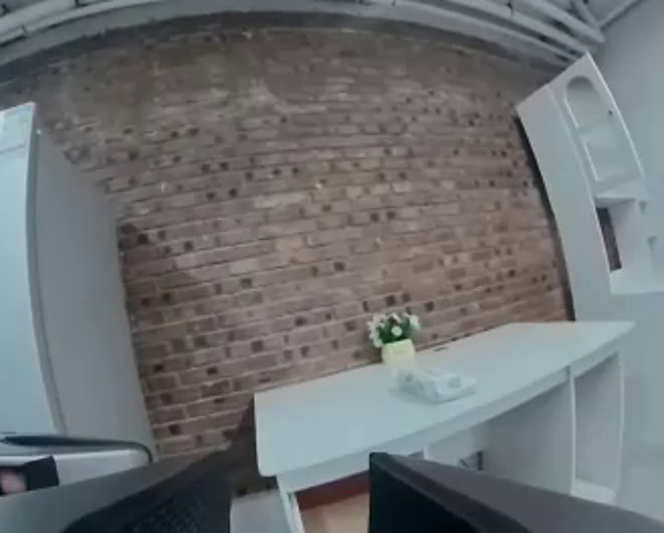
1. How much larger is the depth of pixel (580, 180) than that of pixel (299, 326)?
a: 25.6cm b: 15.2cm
a
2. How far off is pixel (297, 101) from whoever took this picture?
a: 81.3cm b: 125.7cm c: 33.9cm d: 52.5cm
b
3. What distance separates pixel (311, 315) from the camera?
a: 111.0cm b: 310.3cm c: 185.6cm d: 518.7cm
a
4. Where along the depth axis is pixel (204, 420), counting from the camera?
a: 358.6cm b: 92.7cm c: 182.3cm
b
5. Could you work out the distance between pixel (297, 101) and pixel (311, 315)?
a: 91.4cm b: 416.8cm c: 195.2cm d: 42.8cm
a
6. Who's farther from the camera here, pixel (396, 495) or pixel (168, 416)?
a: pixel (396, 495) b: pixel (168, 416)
b
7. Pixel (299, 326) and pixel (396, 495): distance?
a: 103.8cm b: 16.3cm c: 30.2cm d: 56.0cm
a
